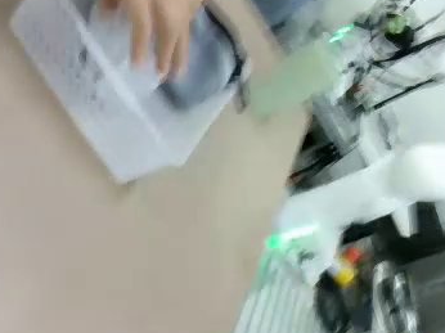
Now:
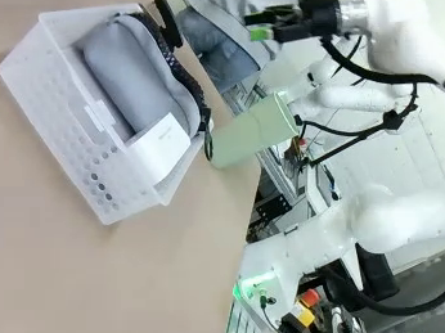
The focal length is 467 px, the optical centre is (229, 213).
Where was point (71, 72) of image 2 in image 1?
[79, 27]
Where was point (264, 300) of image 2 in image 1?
[301, 255]
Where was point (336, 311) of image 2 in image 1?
[378, 268]
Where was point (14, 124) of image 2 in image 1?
[24, 81]
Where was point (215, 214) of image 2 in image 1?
[249, 167]
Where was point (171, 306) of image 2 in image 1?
[190, 268]
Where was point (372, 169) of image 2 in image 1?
[428, 119]
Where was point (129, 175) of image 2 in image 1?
[142, 134]
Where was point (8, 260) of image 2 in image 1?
[8, 226]
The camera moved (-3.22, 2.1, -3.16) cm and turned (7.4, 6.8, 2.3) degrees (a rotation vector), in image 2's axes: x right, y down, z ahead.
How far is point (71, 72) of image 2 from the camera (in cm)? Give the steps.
Same point in image 1: (79, 27)
Lens distortion: too large to triangulate
Depth ~ 38.0 cm
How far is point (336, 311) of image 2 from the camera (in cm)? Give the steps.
Same point in image 1: (378, 268)
Lens distortion: too large to triangulate
Depth ~ 136.0 cm
